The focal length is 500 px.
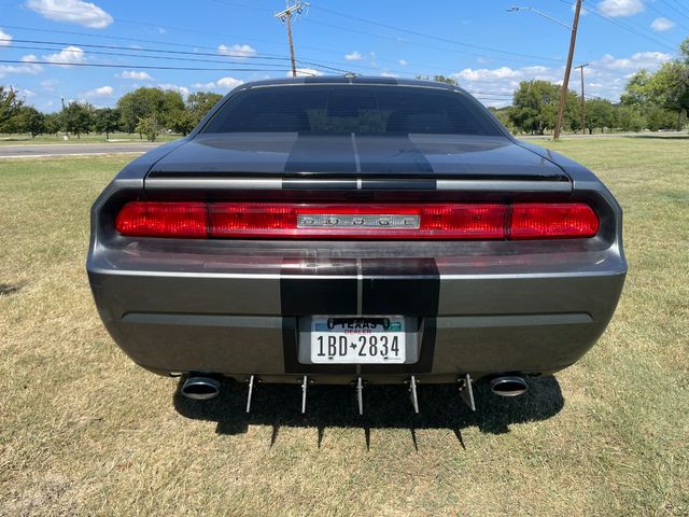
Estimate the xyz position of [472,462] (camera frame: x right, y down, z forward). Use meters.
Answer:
(0.53, 0.84, 2.05)

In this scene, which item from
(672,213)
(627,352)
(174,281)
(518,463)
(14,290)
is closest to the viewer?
(174,281)

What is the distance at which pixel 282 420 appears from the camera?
2330 millimetres

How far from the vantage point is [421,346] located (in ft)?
5.68

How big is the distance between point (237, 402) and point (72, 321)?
162 centimetres

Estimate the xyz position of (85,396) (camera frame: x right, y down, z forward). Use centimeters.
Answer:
(-129, 69, 248)

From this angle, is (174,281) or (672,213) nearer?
(174,281)

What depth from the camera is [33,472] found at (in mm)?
1956

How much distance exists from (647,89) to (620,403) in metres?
59.1

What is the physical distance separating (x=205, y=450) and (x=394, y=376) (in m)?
0.91

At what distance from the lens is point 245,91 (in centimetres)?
295

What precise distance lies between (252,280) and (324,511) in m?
0.89

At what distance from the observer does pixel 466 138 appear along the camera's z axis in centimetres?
241

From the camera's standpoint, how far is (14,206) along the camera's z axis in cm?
798

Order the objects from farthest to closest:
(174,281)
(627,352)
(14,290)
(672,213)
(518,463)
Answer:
(672,213)
(14,290)
(627,352)
(518,463)
(174,281)

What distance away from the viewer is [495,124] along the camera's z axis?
2.69 metres

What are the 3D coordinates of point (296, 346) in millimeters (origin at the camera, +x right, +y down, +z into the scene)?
(-165, 303, 1720)

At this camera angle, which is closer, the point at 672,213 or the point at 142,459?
the point at 142,459

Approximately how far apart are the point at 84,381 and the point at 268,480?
129cm

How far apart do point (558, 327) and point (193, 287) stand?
4.15 feet

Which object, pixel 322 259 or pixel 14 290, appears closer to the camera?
pixel 322 259

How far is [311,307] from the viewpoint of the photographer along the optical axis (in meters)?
1.64

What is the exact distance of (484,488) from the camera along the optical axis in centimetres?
191
